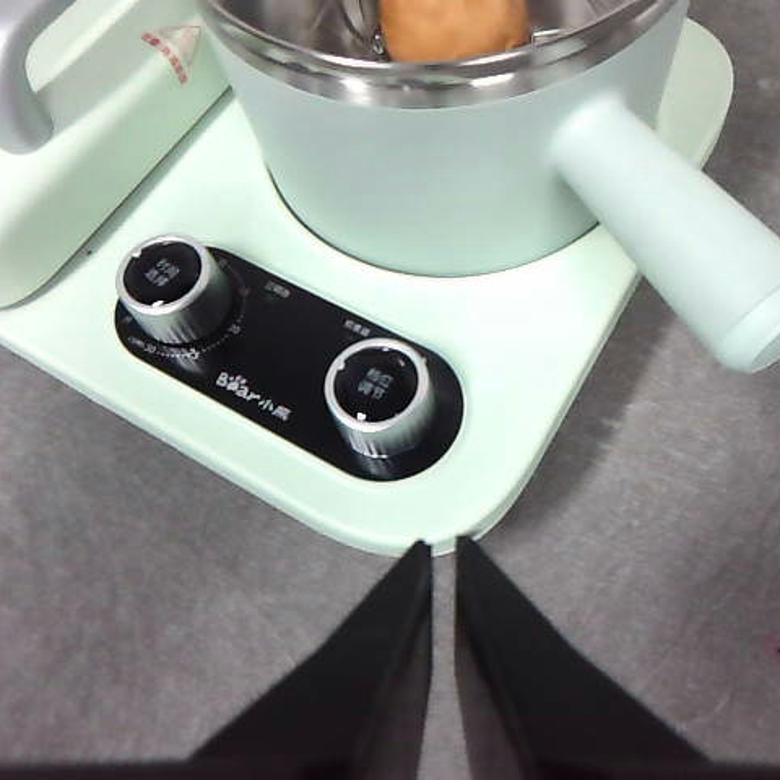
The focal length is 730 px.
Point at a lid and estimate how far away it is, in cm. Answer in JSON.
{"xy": [294, 47], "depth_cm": 19.6}
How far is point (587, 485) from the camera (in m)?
0.286
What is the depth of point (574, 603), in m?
0.267
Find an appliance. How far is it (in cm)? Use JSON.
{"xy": [114, 199], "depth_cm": 27.9}
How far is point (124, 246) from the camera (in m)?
0.280
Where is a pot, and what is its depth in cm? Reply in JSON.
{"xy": [468, 166], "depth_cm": 21.5}
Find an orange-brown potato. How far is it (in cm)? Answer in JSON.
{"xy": [424, 31], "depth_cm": 23.2}
